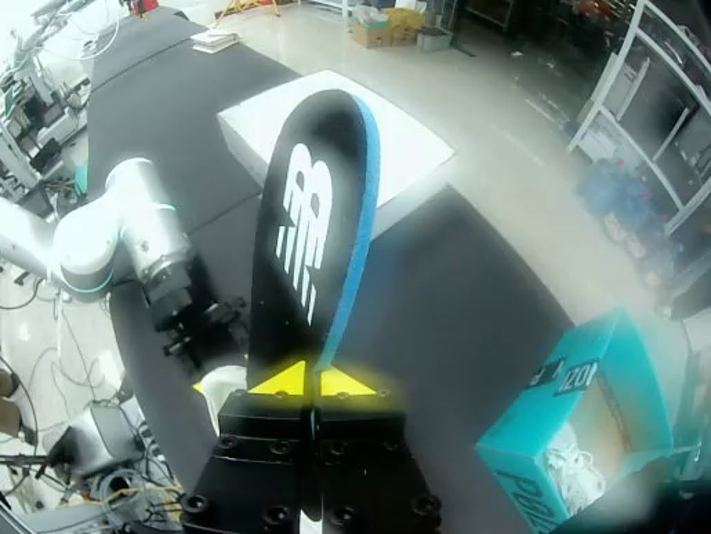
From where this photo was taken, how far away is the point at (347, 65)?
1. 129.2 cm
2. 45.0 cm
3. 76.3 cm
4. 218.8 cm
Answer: 4
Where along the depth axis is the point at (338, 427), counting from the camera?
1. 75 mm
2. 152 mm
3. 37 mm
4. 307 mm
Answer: 1
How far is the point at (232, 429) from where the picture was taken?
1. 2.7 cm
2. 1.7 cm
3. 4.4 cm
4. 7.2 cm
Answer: 4
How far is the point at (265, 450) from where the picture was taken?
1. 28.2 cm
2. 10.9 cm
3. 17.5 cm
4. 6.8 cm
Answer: 4
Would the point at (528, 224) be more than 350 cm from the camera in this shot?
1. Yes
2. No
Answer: 2
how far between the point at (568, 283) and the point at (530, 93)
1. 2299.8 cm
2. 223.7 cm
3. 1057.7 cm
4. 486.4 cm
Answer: 2
